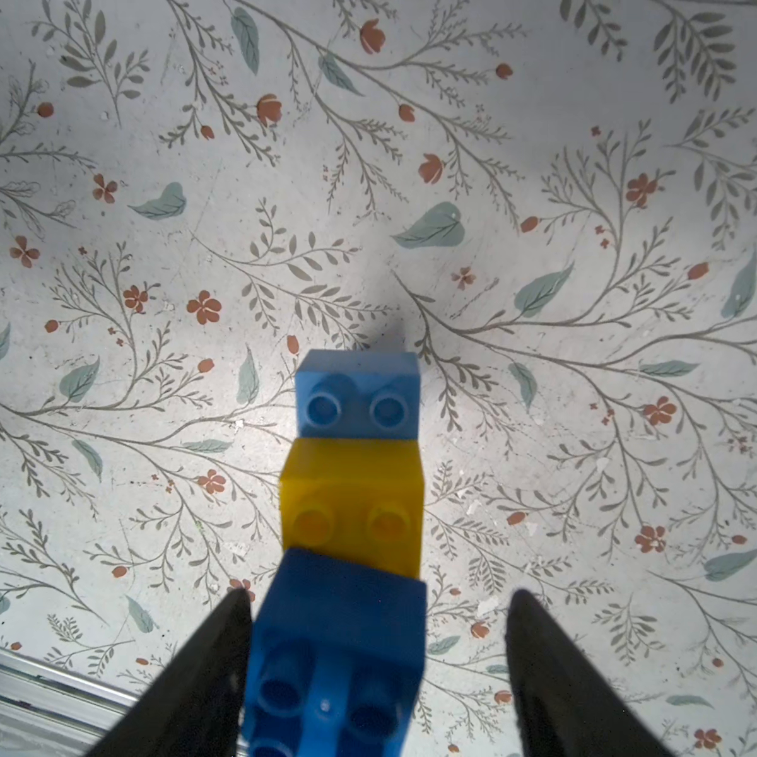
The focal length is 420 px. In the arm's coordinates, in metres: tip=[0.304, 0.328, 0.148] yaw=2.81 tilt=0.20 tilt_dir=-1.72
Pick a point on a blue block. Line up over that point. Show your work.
Blue block: pixel (340, 626)
Spot straight below the gripper: (385, 612)
Offset right in the image ≈ -0.008 m
Offset up in the image ≈ 0.011 m, after correcting for the viewing angle (in raw pixels, the point is below the landing spot)
Image right, in the arm's axes = (cos(yaw), sin(yaw)) = (cos(2.81), sin(2.81)) = (-0.946, 0.326)
Image up, in the arm's axes = (-sin(yaw), cos(yaw)) = (-0.326, -0.946)
Move = offset right * image right + offset up * image up = -0.008 * (-0.946, 0.326) + 0.011 * (-0.326, -0.946) = (0.004, -0.013) m
New position = tip + move = (0.304, 0.328) + (0.004, -0.013) = (0.308, 0.315) m
Distance to move = sqrt(0.004^2 + (-0.013)^2) = 0.014 m
Lined up before moving (within 0.02 m)? 0.014 < 0.02, so yes
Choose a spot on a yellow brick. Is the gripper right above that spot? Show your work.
Yellow brick: pixel (348, 482)
Spot straight below the gripper: (385, 612)
Offset right in the image ≈ -0.009 m
Offset up in the image ≈ 0.029 m
Image right, in the arm's axes = (cos(yaw), sin(yaw)) = (cos(2.81), sin(2.81)) = (-0.946, 0.326)
Image up, in the arm's axes = (-sin(yaw), cos(yaw)) = (-0.326, -0.946)
Move = offset right * image right + offset up * image up = -0.009 * (-0.946, 0.326) + 0.029 * (-0.326, -0.946) = (-0.001, -0.030) m
New position = tip + move = (0.304, 0.328) + (-0.001, -0.030) = (0.303, 0.298) m
Distance to move = sqrt((-0.001)^2 + (-0.030)^2) = 0.030 m
Lined up (within 0.02 m)? 0.030 >= 0.02, so no
